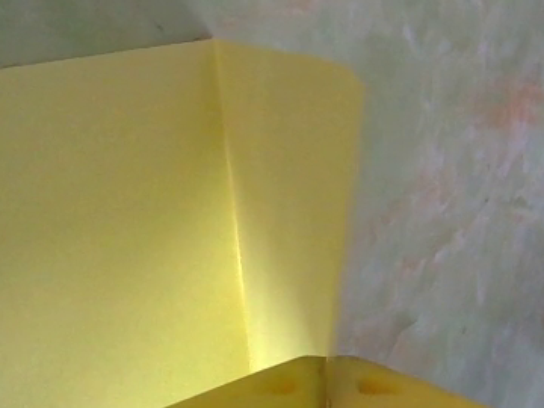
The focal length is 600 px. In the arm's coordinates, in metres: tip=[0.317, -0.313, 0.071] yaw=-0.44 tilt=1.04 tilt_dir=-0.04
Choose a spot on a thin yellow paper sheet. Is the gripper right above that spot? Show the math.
Thin yellow paper sheet: at (34, 254)
Going straight down, the gripper lands at: (103, 277)
Offset right in the image ≈ -0.014 m
Offset up in the image ≈ 0.009 m
Image right, in the arm's axes = (cos(yaw), sin(yaw)) = (cos(-0.44), sin(-0.44)) = (0.905, -0.426)
Image up, in the arm's axes = (-sin(yaw), cos(yaw)) = (0.426, 0.905)
Move = offset right × image right + offset up × image up = -0.014 × (0.905, -0.426) + 0.009 × (0.426, 0.905) = (-0.009, 0.014) m
Goal = tip + move = (0.317, -0.313) + (-0.009, 0.014) = (0.308, -0.299) m
Length of the move = √((-0.009)² + 0.014²) = 0.017 m
Lined up (within 0.02 m)? 0.017 < 0.02, so yes
